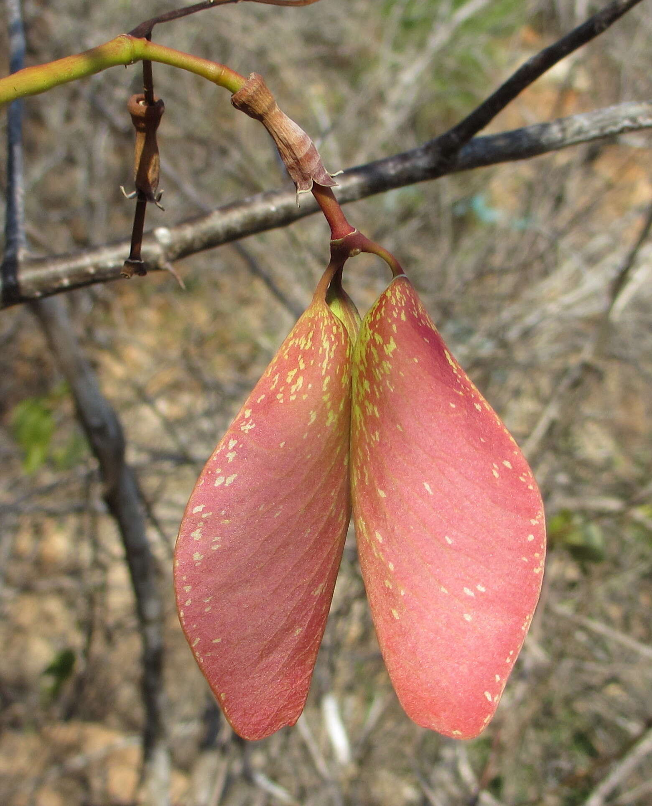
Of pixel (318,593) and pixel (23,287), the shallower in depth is pixel (318,593).
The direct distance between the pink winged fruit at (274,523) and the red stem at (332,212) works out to 0.034 m.
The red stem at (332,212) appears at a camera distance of 0.111 m.
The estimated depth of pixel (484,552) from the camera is 0.112 m.
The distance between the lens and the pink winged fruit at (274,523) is 0.113 m.
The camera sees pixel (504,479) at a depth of 0.114 m.
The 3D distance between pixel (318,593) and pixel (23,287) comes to 0.063 m.
